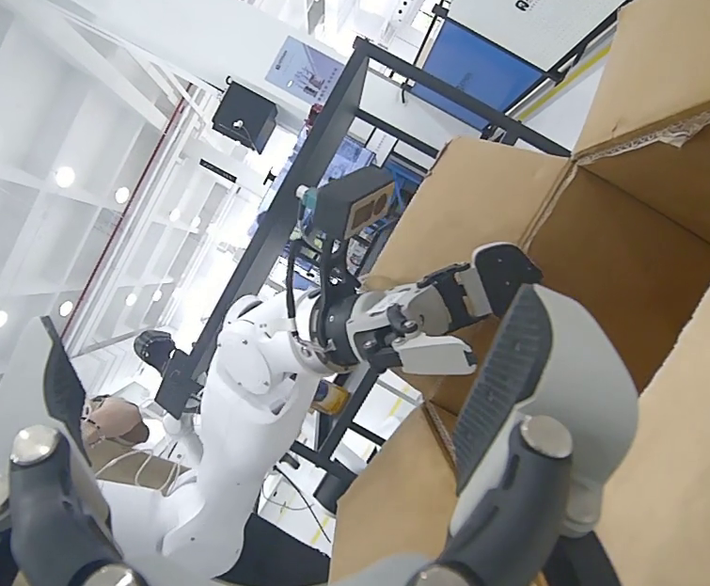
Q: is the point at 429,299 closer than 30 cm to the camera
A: nope
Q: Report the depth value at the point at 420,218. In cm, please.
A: Its depth is about 43.2 cm.
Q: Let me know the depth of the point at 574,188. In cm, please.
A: It's roughly 38.6 cm from the lens.
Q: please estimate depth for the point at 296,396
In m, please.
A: About 0.446 m.
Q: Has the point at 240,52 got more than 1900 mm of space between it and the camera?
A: yep
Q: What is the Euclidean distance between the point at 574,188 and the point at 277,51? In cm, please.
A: About 392.5 cm, straight-line.
